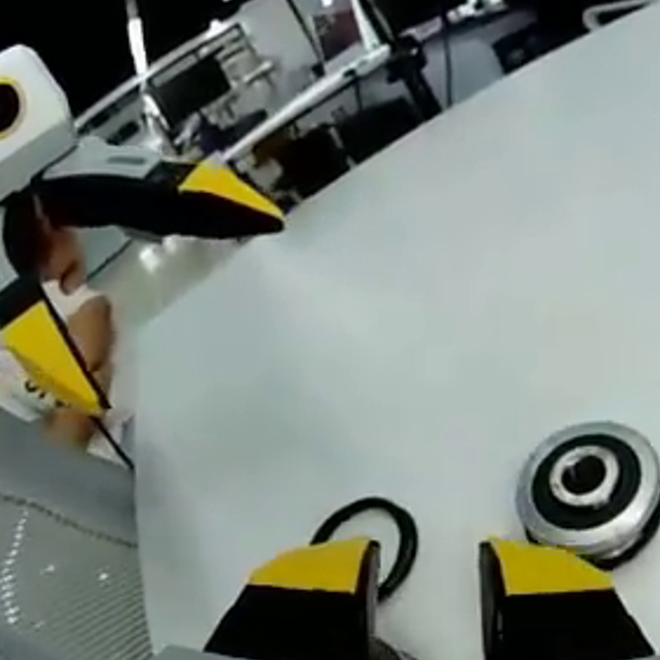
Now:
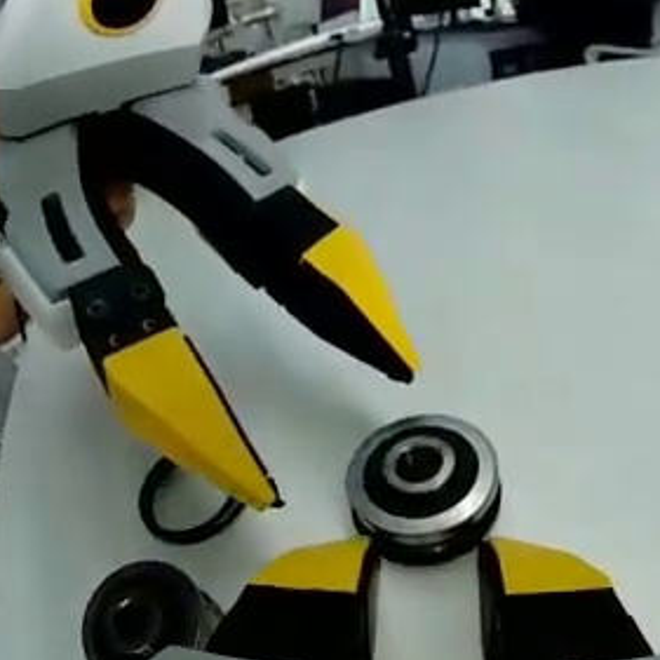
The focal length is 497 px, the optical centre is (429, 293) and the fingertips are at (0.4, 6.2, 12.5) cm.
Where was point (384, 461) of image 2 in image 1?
[549, 478]
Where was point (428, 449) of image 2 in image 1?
[590, 459]
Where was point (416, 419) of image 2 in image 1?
[572, 430]
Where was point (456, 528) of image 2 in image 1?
[631, 532]
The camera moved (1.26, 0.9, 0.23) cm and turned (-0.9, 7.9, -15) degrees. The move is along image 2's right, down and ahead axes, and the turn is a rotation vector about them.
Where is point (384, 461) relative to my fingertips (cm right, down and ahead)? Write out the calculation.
Match in image 1: (549, 478)
Lens distortion: too large to triangulate
Depth by eye ≈ 13.2 cm
Right of the camera ≈ -1.3 cm
Down from the camera ≈ 4.7 cm
From the fingertips = (right, down, depth) - fingertips = (-1.3, 4.7, 13.2) - (0.4, 6.2, 12.5) = (-1.7, -1.5, 0.7) cm
Between the fingers? maybe
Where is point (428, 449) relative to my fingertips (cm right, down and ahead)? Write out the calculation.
Match in image 1: (590, 459)
Lens distortion: too large to triangulate
Depth by eye ≈ 13.2 cm
Right of the camera ≈ 0.0 cm
Down from the camera ≈ 4.3 cm
From the fingertips = (right, down, depth) - fingertips = (0.0, 4.3, 13.2) - (0.4, 6.2, 12.5) = (-0.4, -1.9, 0.7) cm
Between the fingers? no
